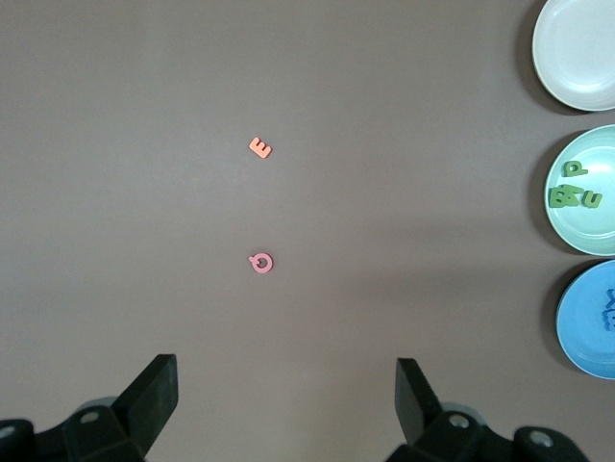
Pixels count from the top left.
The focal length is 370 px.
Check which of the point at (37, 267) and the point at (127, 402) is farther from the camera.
The point at (37, 267).
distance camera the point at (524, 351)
About 61.9 centimeters.
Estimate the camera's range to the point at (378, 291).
About 61.4 centimeters.
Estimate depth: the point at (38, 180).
About 60.8 centimeters.
